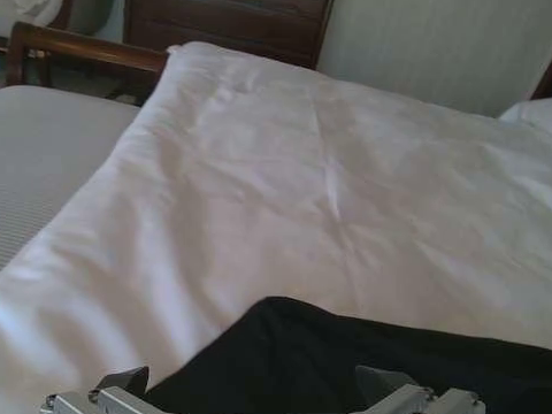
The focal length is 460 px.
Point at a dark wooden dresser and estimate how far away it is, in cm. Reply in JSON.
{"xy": [278, 24], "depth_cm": 256.5}
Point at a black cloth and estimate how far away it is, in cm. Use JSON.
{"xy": [289, 357], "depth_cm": 33.2}
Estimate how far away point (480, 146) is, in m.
0.966
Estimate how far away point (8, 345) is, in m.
0.297
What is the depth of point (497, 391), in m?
0.291
